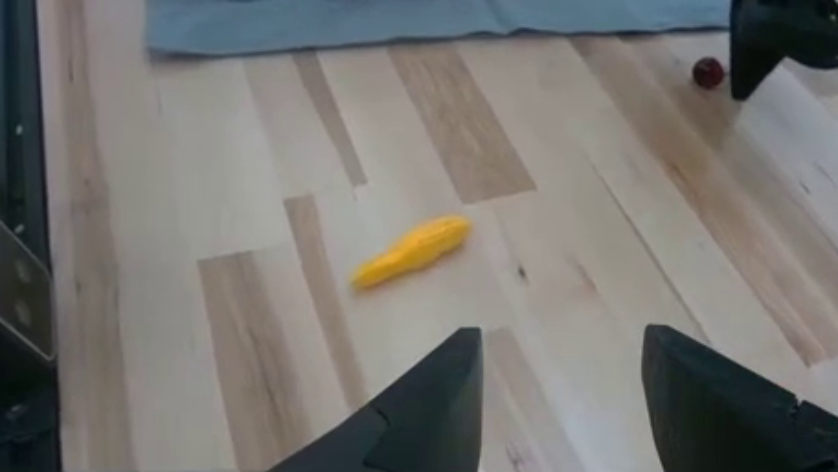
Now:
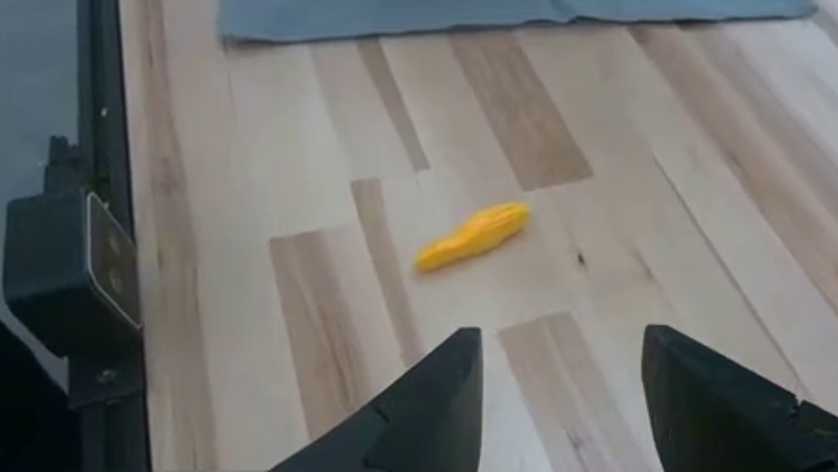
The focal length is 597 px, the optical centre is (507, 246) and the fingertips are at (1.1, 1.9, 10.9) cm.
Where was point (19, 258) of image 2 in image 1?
out of view
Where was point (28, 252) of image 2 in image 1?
out of view
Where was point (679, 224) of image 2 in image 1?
[620, 235]
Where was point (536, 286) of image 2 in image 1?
[476, 301]
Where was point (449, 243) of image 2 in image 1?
[387, 259]
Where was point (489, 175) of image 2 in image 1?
[429, 189]
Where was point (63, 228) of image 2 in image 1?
out of view
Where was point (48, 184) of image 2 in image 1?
out of view
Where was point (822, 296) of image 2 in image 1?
[761, 303]
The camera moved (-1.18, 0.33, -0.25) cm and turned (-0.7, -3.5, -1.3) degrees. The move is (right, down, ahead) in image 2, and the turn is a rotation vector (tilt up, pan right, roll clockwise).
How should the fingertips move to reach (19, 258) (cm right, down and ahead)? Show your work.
Match in image 1: out of view, so can't triangulate
Estimated depth: about 19.3 cm
Right of the camera: about -16.0 cm
Down from the camera: about 0.4 cm
From the fingertips = (right, down, depth) - fingertips = (-16.0, 0.4, 19.3) - (1.1, 1.9, 10.9) = (-17.1, -1.5, 8.4) cm
Is that point where the fingertips would close? no
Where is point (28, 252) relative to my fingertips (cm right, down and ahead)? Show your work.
Match in image 1: out of view, so can't triangulate
Estimated depth: about 19.4 cm
Right of the camera: about -15.8 cm
Down from the camera: about 0.2 cm
From the fingertips = (right, down, depth) - fingertips = (-15.8, 0.2, 19.4) - (1.1, 1.9, 10.9) = (-16.9, -1.7, 8.5) cm
Is that point where the fingertips would close? no
